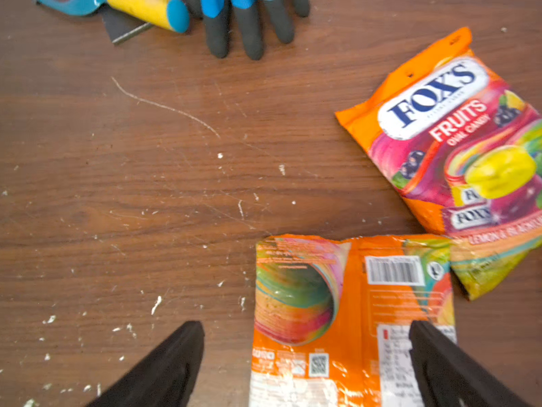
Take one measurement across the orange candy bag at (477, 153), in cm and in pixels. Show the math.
Real size ≈ 12.8 cm
Edges: (408, 205), (536, 110)
Size in the image = √((536 - 408)² + (205 - 110)²) = 159 px
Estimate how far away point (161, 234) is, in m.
0.19
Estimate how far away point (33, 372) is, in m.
0.17
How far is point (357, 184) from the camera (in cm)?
19.5
